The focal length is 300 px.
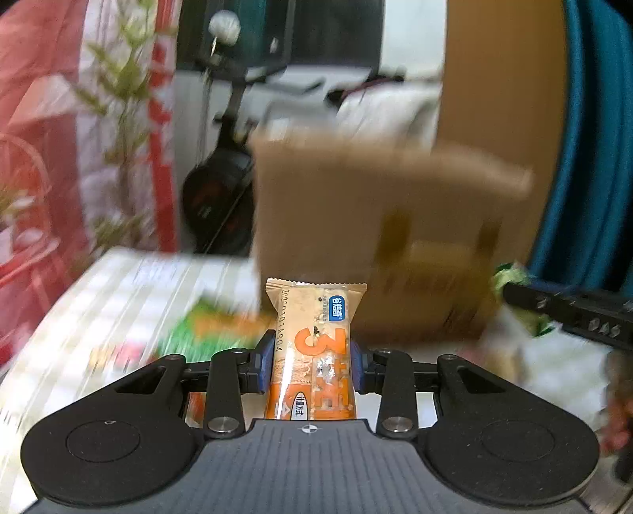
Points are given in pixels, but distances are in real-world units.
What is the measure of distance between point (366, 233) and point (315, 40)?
140.3 cm

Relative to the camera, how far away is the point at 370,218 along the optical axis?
25.0 centimetres

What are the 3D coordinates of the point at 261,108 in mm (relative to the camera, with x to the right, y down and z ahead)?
(-243, -771, 1287)

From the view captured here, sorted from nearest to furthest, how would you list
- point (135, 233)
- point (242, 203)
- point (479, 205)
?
point (479, 205), point (135, 233), point (242, 203)

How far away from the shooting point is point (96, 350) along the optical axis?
0.27 m

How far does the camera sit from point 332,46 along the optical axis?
1.13 meters

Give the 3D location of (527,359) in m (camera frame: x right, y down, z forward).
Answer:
(0.297, 0.129, 0.308)

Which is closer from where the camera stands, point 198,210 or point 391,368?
point 391,368

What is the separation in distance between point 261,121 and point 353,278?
1.29 meters

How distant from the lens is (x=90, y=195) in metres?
0.67

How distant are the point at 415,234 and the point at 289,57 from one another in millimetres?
1431

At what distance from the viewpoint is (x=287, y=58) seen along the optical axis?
1236 millimetres

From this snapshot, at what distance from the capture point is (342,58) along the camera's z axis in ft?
3.75

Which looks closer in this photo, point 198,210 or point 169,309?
point 169,309

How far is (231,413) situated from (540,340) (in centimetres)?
47.6

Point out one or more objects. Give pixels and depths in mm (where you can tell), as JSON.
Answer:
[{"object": "brown cardboard box", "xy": [356, 225], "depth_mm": 253}, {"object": "red curtain", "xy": [40, 119]}, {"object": "pale patterned table", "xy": [119, 301], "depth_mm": 357}]

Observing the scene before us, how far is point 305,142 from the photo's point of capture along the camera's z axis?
220mm

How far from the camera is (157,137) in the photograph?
32.89 inches
